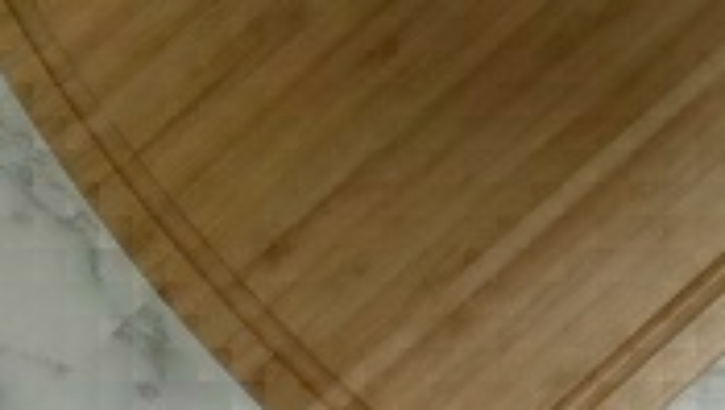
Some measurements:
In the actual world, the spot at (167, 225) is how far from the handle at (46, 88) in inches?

Not in view

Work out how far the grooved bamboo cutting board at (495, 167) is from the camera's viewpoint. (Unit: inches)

About 16.9 inches

